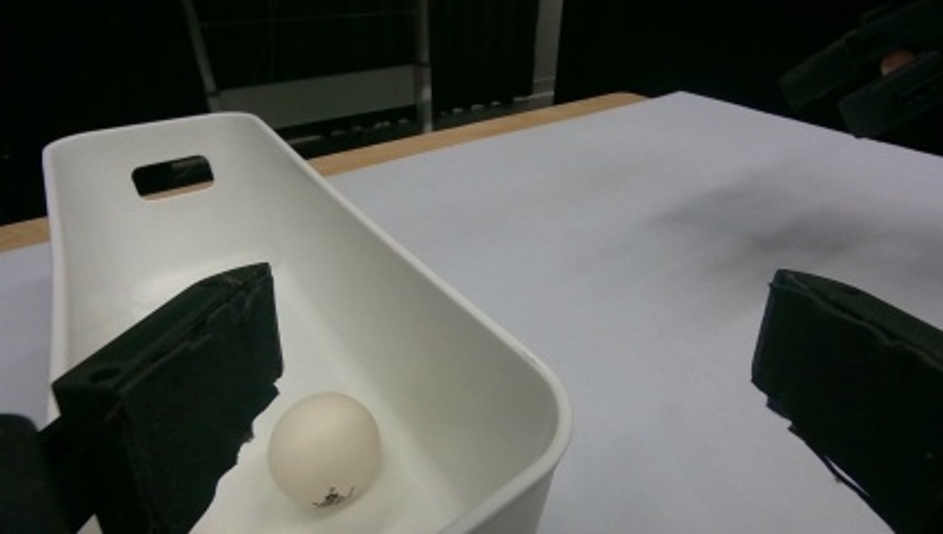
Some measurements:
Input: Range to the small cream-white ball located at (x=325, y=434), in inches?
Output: 6.7 in, roughly.
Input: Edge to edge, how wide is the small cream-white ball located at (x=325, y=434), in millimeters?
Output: 39 mm
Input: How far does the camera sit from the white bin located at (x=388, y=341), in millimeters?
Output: About 190 mm from the camera.
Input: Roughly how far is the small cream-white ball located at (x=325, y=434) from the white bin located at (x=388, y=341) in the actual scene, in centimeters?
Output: About 4.1 cm.
